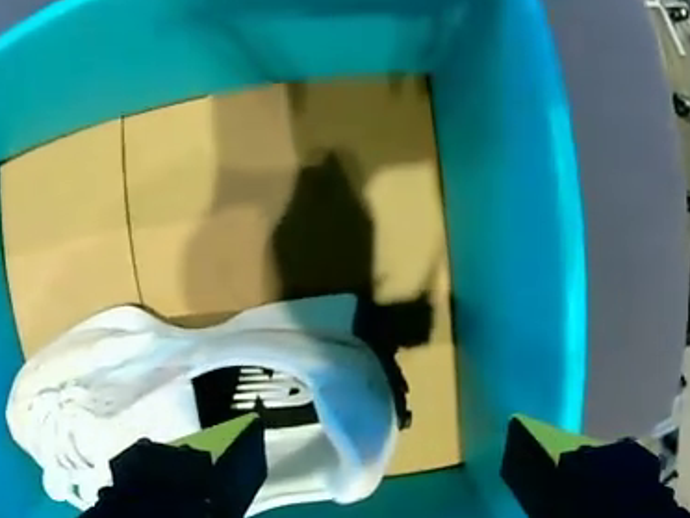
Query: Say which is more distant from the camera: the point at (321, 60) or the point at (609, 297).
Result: the point at (609, 297)
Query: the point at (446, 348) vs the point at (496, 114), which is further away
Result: the point at (446, 348)
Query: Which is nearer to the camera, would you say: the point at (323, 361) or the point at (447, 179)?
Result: the point at (323, 361)
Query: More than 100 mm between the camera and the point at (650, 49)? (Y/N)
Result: Y
